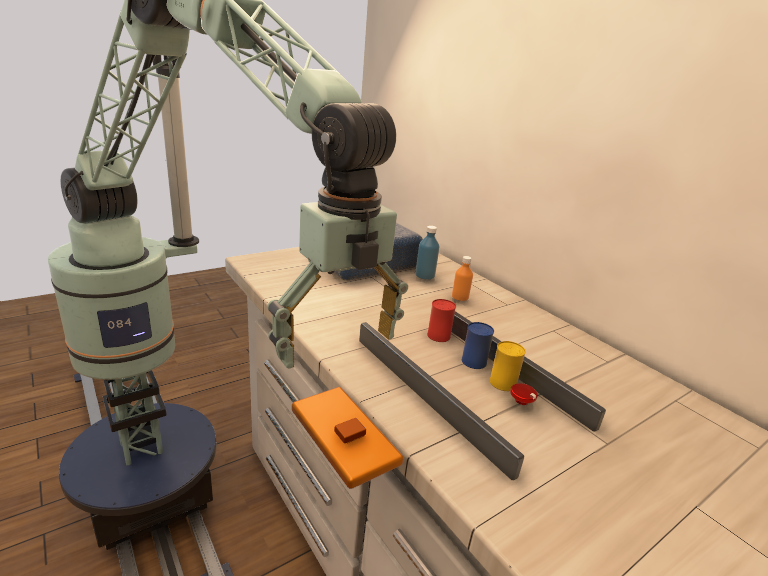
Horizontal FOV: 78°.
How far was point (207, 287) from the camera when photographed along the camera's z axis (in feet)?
11.072

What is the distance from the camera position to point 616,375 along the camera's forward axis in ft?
4.052

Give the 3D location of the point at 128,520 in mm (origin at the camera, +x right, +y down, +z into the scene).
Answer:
(-831, 756, 1550)

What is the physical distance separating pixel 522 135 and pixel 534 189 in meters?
0.175

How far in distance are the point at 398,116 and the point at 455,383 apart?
128.0 cm

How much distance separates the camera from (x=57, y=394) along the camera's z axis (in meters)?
2.258

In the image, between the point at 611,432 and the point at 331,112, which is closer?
the point at 331,112

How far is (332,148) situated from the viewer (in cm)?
61.0

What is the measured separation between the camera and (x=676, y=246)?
3.913 feet

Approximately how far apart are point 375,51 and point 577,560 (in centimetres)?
196.7

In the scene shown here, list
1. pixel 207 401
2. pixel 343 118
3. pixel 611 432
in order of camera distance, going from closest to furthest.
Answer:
pixel 343 118
pixel 611 432
pixel 207 401

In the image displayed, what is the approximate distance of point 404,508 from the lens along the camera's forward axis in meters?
1.014

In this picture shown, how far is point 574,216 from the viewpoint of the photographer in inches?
55.49

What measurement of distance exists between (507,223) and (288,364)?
111.7cm

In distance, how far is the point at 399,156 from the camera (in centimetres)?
203.8

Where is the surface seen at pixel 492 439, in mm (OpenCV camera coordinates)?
(207, 289, 908)

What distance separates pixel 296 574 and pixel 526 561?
3.690 feet

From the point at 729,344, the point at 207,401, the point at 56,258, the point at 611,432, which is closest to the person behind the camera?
the point at 611,432

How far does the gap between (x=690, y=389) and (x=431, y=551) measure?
77.7 cm

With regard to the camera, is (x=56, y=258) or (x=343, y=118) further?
(x=56, y=258)

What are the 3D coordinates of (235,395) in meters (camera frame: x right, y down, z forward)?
(-0.738, 0.534, 2.369)

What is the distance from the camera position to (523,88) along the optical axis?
1.474m

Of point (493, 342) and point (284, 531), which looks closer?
point (493, 342)
